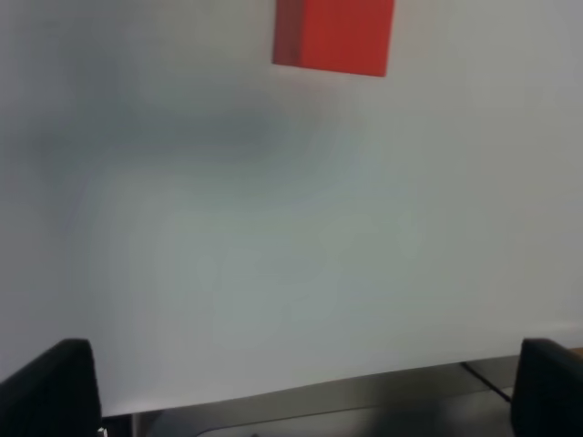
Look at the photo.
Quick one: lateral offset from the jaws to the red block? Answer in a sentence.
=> Compared with the fingertips, the red block sits off to the side by 1.1 cm to the right.
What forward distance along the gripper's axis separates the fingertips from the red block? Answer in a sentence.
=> To be level with the red block, the gripper must still advance 12.1 cm.
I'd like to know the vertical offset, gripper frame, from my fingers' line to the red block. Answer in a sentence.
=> Viewed through the wrist-mounted camera, the red block is displaced vertically from the gripper's boresight by 5.8 cm up.
